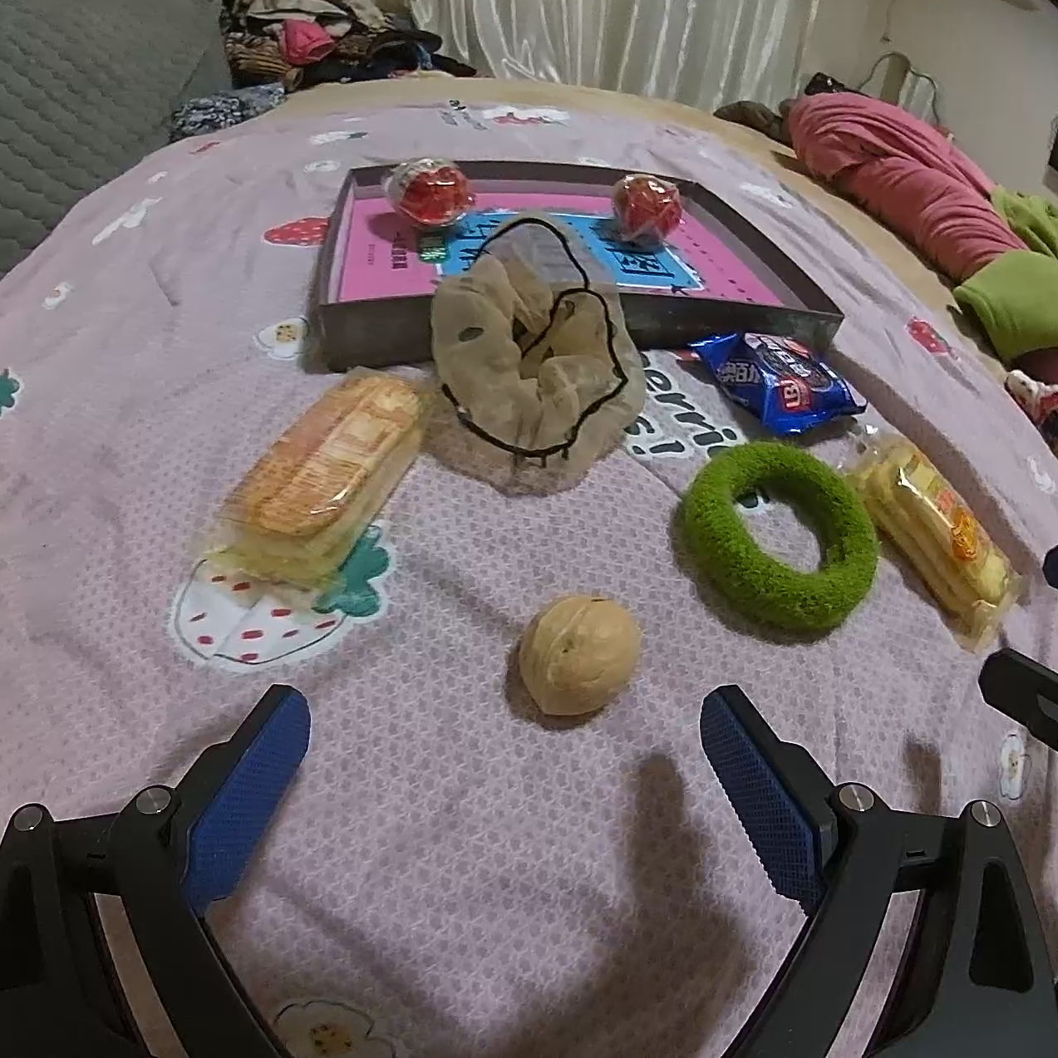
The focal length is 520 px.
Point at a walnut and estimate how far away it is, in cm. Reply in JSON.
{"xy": [578, 662], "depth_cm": 12.9}
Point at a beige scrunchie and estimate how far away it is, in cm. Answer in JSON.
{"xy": [535, 367], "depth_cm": 18.7}
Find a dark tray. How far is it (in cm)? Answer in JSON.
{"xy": [719, 318], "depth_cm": 23.7}
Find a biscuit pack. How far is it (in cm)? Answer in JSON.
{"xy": [326, 475], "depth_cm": 14.8}
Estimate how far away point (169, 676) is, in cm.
12.6
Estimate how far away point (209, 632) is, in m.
0.137
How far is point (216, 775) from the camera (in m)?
0.074
